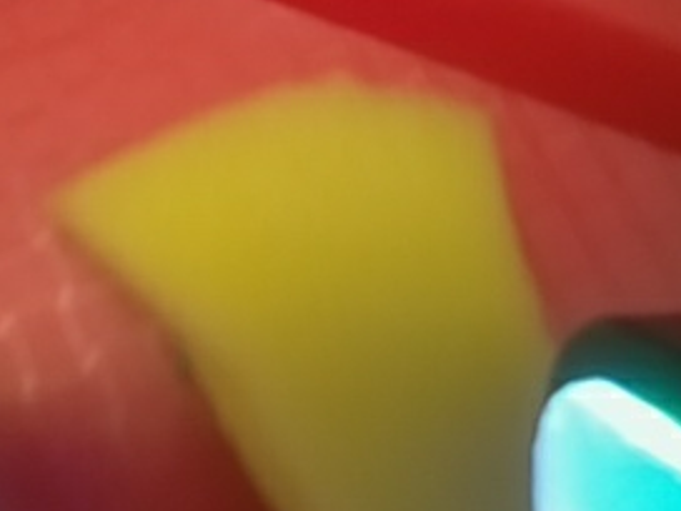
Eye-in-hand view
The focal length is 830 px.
Please report the distance between the lens and the surface at (x=366, y=417).
1. 67 millimetres
2. 107 millimetres
3. 173 millimetres
Answer: 2.
distance camera the green sponge at (x=344, y=336)
1. 108 millimetres
2. 55 millimetres
Answer: 1.
What's the camera's distance to the surface at (x=88, y=404)?
1. 13 millimetres
2. 51 millimetres
3. 26 millimetres
4. 101 millimetres
Answer: 4.
Q: distance between the green sponge at (x=344, y=336) and the surface at (x=479, y=329)?
1. 37 millimetres
2. 18 millimetres
Answer: 2.
Camera-to-surface at (x=126, y=116) range?
1. 108 millimetres
2. 27 millimetres
3. 68 millimetres
4. 43 millimetres
Answer: 1.
